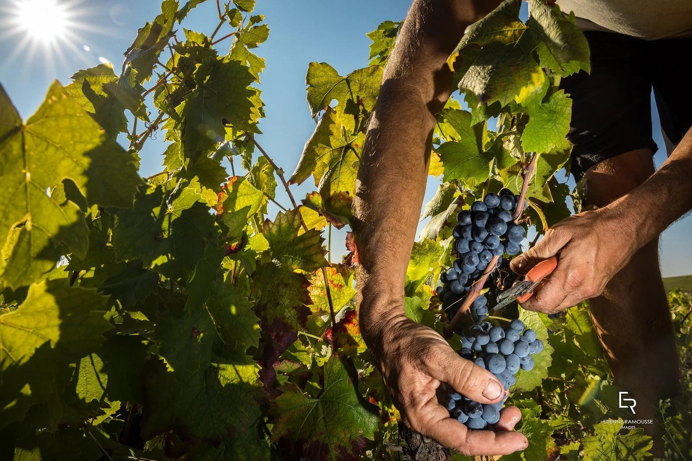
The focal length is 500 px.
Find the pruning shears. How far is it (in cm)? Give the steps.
Position in the image: (527, 284)
Edge pixels: (493, 312), (557, 260)
Apparent size = sqrt((557 - 493)^2 + (312 - 260)^2) = 82 px
Actual size: about 10.0 cm
Depth = focal length * actual size / apparent size = 500 * 10.0 / 82 = 61.0 cm
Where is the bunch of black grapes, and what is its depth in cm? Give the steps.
Position in the image: (481, 248)
Edge pixels: (449, 316), (508, 190)
Apparent size = sqrt((508 - 449)^2 + (316 - 190)^2) = 139 px
Actual size: about 17.7 cm
Depth = focal length * actual size / apparent size = 500 * 17.7 / 139 = 63.7 cm
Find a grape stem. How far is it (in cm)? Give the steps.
Position in the image: (302, 221)
Edge pixels: (251, 133), (335, 325)
Apparent size = sqrt((335 - 251)^2 + (325 - 133)^2) = 210 px
Actual size: about 28.2 cm
Depth = focal length * actual size / apparent size = 500 * 28.2 / 210 = 67.1 cm
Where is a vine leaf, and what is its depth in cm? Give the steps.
Position in the image: (325, 416)
Edge pixels: (275, 419), (376, 414)
Apparent size = sqrt((376 - 275)^2 + (419 - 414)^2) = 101 px
Actual size: about 11.4 cm
Depth = focal length * actual size / apparent size = 500 * 11.4 / 101 = 56.4 cm
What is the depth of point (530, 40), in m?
0.552
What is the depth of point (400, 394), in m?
0.539
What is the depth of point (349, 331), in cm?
64.6
